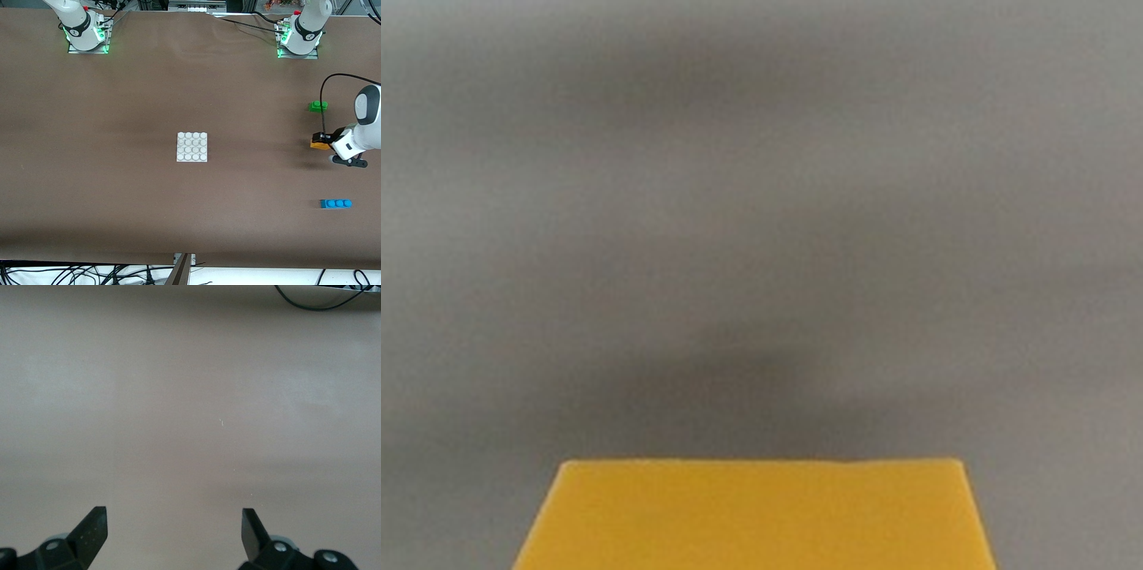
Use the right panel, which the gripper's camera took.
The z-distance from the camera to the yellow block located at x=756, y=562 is 13.3 centimeters.
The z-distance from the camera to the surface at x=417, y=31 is 22.9 centimeters.
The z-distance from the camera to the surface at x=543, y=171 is 24.1 centimeters.
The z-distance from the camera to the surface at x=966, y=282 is 26.0 centimeters.
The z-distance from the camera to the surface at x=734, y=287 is 25.5 centimeters.
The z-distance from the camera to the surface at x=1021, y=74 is 24.3 centimeters.
